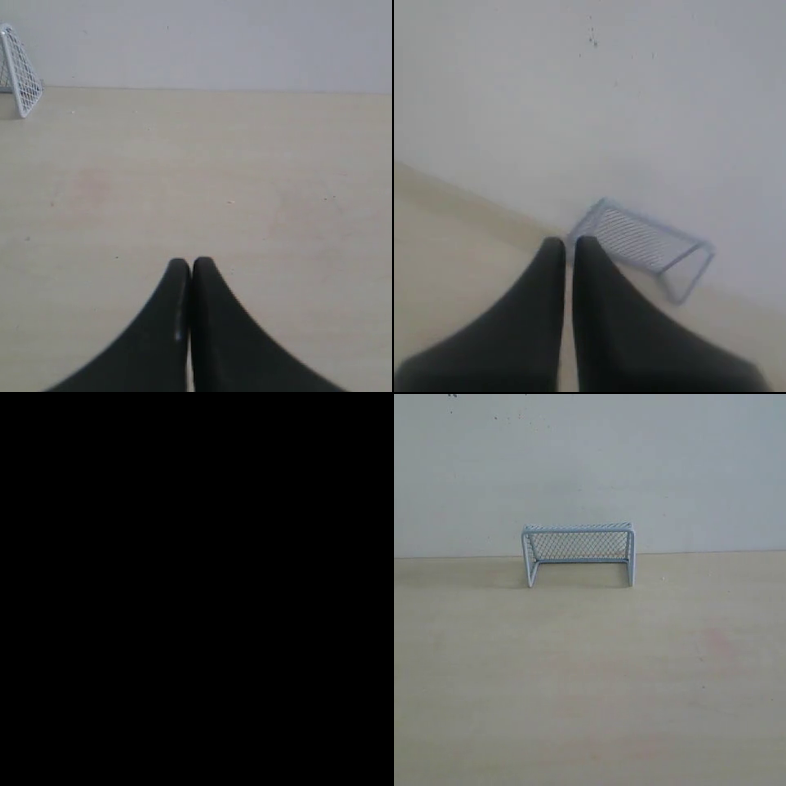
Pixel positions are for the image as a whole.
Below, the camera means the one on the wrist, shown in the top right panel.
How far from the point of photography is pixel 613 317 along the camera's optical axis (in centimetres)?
7.4

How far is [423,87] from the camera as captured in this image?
0.600 m

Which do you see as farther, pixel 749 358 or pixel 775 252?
pixel 775 252

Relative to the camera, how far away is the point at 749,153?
28.32 inches

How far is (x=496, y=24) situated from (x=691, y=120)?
0.348 m

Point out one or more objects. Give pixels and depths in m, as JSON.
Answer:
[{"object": "goal", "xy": [647, 244], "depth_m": 0.752}]

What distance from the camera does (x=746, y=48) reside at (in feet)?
2.106

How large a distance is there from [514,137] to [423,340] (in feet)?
1.182

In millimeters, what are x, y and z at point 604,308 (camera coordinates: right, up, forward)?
(3, -21, 77)

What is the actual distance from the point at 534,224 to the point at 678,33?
0.391 meters

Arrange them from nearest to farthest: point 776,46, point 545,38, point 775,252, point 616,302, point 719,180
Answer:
point 616,302
point 545,38
point 776,46
point 719,180
point 775,252

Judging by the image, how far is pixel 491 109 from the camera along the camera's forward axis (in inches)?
24.69

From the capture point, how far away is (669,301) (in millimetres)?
684

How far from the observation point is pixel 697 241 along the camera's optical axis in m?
0.677

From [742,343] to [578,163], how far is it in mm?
387

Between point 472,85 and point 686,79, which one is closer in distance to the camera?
point 472,85

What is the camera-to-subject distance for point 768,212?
2.540ft

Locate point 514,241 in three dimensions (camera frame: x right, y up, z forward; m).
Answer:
(-0.117, -0.070, 0.620)
